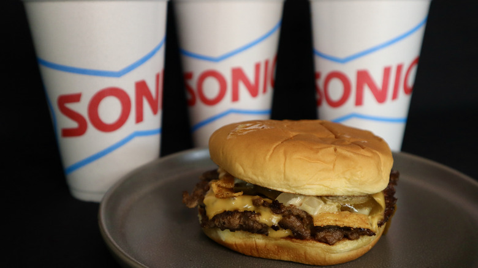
Prompt: Does the bottom bun located at (293, 247) or the point at (423, 207) sit farther from the camera?
A. the point at (423, 207)
B. the bottom bun located at (293, 247)
Response: A

Prompt: Guess how far the cheeseburger is from the lens.
A. 1.237 m
B. 2.316 m
C. 0.660 m
D. 0.353 m
Response: D

Prompt: Give me the depth of the top bun located at (303, 156).
A. 0.233 m
B. 0.356 m
Response: B

Prompt: Judging from the image, how far is the bottom bun located at (293, 247) from the top bun located at (303, 156)?
A. 0.052 m
B. 0.114 m
Response: A

Prompt: Range to the point at (369, 171)?
A. 0.353 m
B. 0.724 m
Response: A

Prompt: For this image, determine the depth of the point at (278, 216).
A. 0.771 m
B. 0.362 m
C. 0.528 m
Response: B

Prompt: What's the depth to the point at (62, 28)?
A. 0.404 m
B. 0.665 m
C. 0.148 m
D. 0.245 m
Response: A

Prompt: Roughly how far is the cheeseburger located at (296, 189) from the point at (278, 216) in the actual scene?
A. 0.031 m
B. 0.021 m
Response: B

